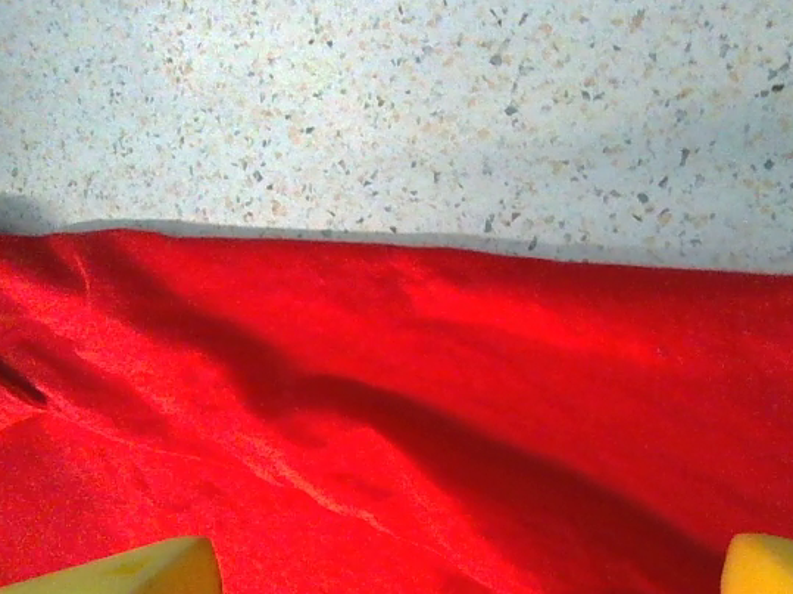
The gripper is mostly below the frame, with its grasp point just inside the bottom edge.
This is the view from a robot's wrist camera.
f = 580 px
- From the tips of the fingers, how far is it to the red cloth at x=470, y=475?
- My estimate: 82mm.
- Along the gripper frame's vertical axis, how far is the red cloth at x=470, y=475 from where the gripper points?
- Shift 38mm down.
